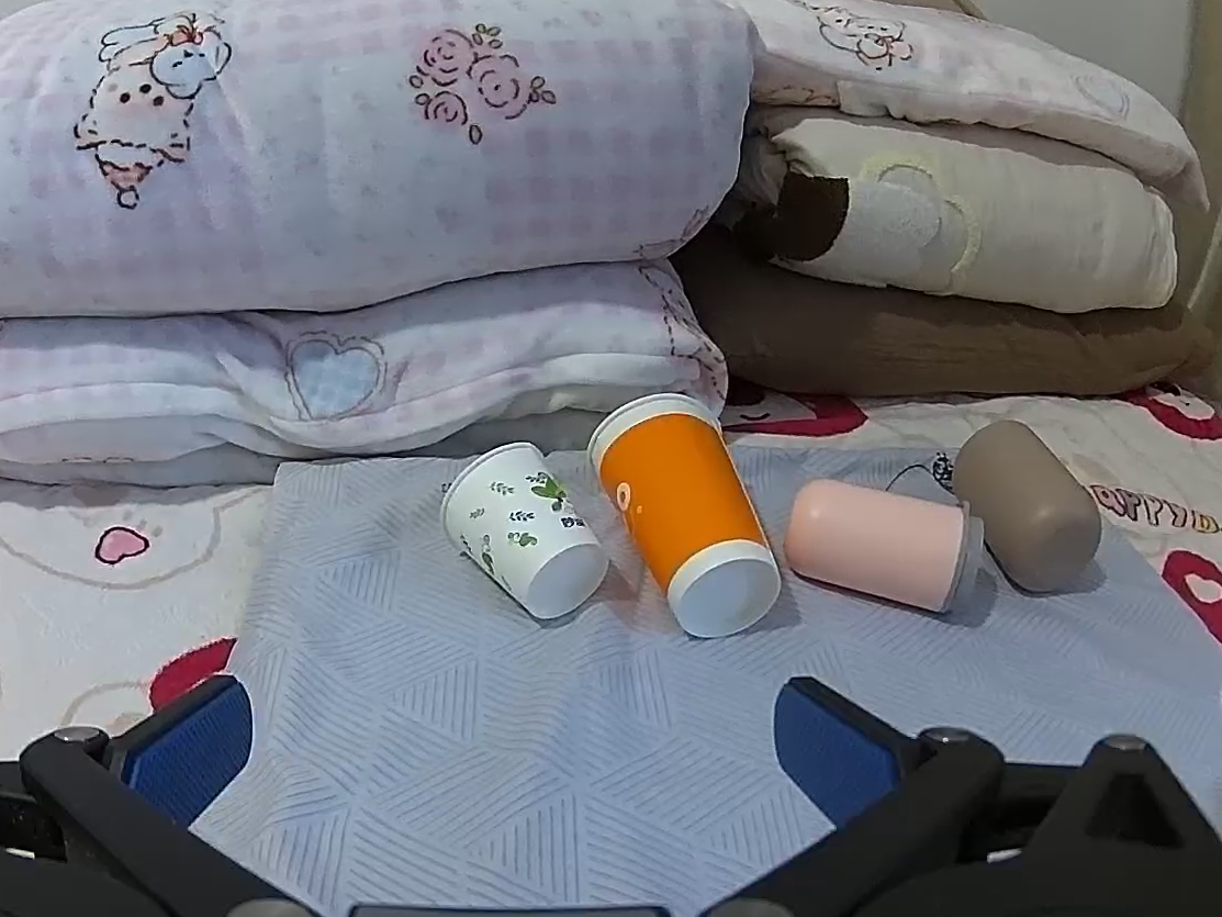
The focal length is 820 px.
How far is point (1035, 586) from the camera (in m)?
0.444
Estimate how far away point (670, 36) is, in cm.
46.1
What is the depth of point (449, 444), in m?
0.569
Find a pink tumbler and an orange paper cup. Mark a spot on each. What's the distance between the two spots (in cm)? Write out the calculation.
Pink tumbler: at (869, 540), depth ≈ 43.4 cm
Orange paper cup: at (661, 461), depth ≈ 46.4 cm
Gap across the image ≈ 12.6 cm
Depth gap = 46.4 − 43.4 = 3.0 cm
Distance = √(gap across the image² + depth gap²) = √(12.6² + 3.0²) = 13.0 cm
